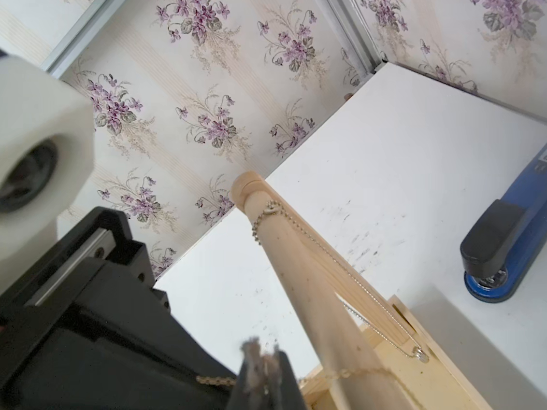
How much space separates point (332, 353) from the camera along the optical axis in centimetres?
11.3

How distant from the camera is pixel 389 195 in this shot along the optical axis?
45.0 cm

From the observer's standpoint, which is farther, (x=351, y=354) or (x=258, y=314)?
(x=258, y=314)

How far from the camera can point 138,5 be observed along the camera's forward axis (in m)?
0.519

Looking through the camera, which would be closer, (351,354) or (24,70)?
(24,70)

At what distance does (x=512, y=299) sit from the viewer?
309mm

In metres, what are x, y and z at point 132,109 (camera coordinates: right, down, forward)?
(-0.271, -0.172, 0.600)

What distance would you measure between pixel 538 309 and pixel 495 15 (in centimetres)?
27.9

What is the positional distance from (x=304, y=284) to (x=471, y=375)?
0.816ft

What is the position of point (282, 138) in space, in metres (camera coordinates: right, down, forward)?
(0.020, -0.139, 0.720)

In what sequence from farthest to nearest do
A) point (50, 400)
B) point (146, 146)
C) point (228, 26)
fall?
1. point (146, 146)
2. point (228, 26)
3. point (50, 400)

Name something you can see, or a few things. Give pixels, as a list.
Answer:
- silver ball chain [266,218]

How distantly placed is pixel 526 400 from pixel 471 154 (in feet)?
0.803

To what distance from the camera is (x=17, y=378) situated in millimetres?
90

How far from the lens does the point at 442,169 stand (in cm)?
42.1

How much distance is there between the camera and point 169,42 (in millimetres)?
561

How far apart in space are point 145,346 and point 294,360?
0.335 m

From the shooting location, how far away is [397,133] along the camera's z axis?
49.9 cm
